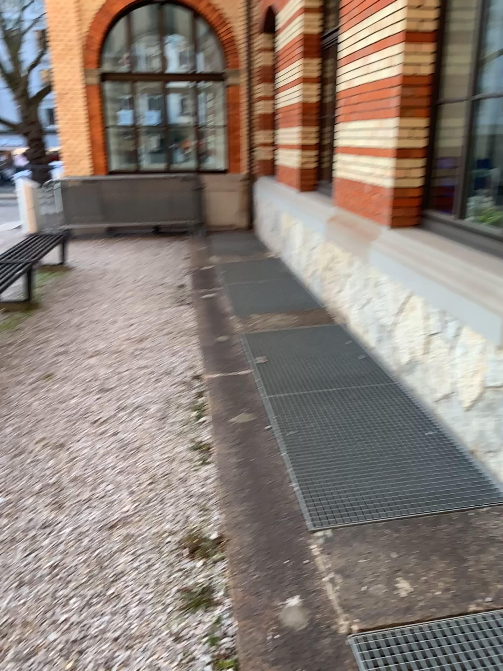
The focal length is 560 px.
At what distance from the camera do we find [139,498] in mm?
2666

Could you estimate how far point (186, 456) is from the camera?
3.02m

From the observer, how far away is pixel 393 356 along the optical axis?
160 inches

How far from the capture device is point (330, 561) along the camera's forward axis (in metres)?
2.19

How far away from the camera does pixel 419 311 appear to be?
3.76 m

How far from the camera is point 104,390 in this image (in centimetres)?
382

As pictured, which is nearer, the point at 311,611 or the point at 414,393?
the point at 311,611

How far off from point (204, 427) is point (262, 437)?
381 millimetres

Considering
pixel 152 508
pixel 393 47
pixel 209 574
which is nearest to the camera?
pixel 209 574

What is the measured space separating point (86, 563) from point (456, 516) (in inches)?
61.7

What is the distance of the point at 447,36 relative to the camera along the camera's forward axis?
388 centimetres

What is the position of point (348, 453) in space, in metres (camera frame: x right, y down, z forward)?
(0.52, 0.66, 2.93)

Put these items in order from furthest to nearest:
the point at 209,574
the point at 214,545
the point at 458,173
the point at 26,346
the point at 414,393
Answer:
the point at 26,346 > the point at 458,173 > the point at 414,393 > the point at 214,545 > the point at 209,574

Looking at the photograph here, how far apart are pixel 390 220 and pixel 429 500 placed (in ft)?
8.24

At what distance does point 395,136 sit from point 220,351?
215cm

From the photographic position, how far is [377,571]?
212 centimetres

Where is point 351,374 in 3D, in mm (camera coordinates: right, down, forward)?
(699, 324, 3855)

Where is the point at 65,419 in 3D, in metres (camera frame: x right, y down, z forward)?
(-1.14, 0.56, 3.42)

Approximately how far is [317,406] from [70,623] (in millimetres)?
1904

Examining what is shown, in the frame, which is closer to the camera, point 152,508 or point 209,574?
point 209,574

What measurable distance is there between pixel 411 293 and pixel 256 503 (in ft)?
6.55

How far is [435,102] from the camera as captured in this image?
409 centimetres

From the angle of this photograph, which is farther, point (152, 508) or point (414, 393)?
point (414, 393)
